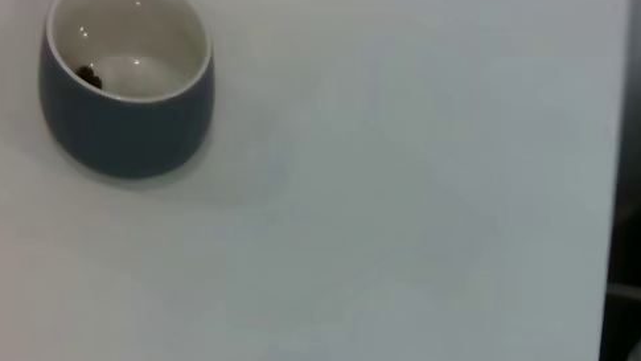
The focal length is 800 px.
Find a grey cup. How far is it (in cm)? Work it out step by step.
Pixel: (132, 118)
Endpoints: (40, 74), (213, 74)
Size in pixels = 213 - 40 = 173 px
Actual size ≈ 8.9 cm
Depth = focal length · actual size / size in pixels = 800 · 8.9 / 173 = 41.2 cm
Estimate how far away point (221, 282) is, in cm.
47.4
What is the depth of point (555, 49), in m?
0.607
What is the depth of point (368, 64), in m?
0.552
